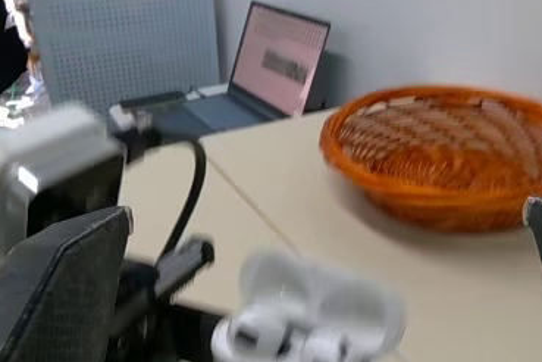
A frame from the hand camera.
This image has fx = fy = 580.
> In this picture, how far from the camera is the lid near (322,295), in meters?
Somewhere near 0.166m.
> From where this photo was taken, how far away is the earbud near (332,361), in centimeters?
About 15.7cm.
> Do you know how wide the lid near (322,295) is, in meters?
Roughly 0.018m.
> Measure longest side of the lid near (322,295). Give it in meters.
It's about 0.054m long.
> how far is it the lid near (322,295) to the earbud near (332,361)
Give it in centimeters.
Close to 1.9cm.
